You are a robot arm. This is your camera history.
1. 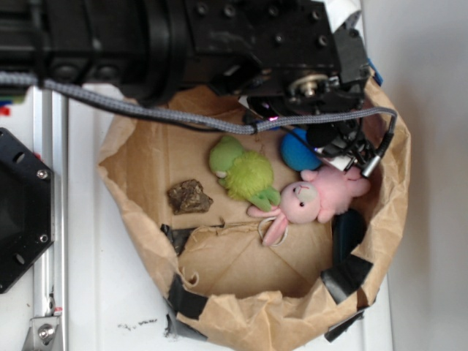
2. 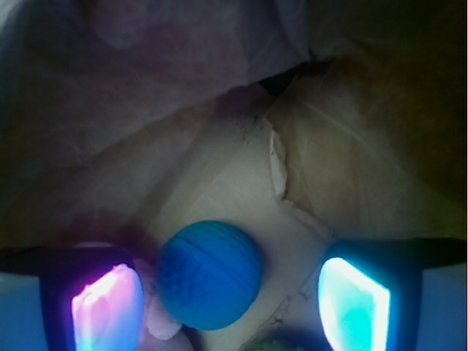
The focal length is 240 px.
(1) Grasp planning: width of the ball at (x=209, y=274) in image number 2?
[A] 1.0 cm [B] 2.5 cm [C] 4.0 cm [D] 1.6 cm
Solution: C
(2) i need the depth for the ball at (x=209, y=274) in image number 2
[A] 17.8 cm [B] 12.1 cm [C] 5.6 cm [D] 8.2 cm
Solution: D
